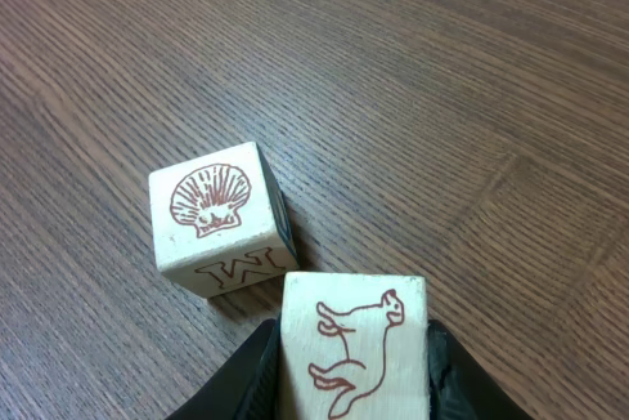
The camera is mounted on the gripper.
Q: Which way should the shell drawing slide to get closer to the centre of the photo, right or left?
A: right
Q: Should the operator aim the camera further left or right to frame the shell drawing in the middle?
A: left
